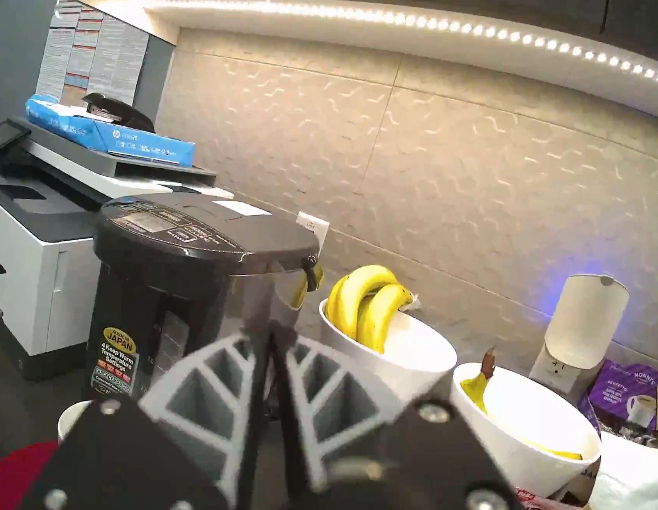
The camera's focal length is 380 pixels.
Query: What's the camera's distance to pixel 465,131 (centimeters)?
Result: Around 66.6 centimeters
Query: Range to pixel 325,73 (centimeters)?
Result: Around 75.3 centimeters
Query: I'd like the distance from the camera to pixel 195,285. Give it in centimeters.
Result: Around 30.6 centimeters
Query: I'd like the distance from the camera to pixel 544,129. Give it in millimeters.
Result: Around 618 millimeters
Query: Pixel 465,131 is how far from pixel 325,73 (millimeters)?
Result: Around 304 millimeters
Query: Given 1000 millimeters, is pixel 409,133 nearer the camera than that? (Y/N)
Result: Y
